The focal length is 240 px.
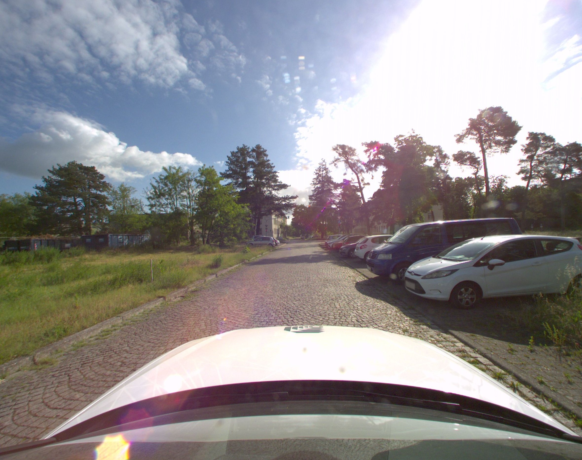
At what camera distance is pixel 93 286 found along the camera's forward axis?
20.8ft

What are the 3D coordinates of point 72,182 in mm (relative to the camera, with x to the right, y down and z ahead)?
(-46218, -9832, 52859)

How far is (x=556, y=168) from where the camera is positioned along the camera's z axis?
44.9 m

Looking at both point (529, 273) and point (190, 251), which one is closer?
point (529, 273)

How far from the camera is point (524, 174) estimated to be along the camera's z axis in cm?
4915

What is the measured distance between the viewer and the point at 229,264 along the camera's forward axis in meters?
12.4

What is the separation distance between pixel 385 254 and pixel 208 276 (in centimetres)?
659

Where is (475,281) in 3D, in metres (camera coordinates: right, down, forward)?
(3.84, 1.05, 4.79)

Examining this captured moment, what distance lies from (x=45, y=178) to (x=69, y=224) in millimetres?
9996

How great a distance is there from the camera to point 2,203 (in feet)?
184

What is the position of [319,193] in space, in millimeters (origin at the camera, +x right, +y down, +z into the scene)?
(9087, -11094, 73793)

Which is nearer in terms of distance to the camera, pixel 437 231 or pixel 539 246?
pixel 539 246

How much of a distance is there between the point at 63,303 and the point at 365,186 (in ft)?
158

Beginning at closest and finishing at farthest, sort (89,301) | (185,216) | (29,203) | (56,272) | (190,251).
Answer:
(89,301)
(56,272)
(190,251)
(185,216)
(29,203)

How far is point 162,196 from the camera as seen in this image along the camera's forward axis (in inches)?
1110

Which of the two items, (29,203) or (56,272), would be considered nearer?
(56,272)

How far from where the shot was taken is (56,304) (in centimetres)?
538

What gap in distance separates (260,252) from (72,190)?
174 feet

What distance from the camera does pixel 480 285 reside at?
4762 millimetres

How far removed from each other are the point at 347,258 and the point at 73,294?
508 inches

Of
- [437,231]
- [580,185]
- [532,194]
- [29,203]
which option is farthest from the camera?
[29,203]

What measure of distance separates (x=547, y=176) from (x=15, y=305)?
71.0m

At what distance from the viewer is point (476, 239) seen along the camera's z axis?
228 inches
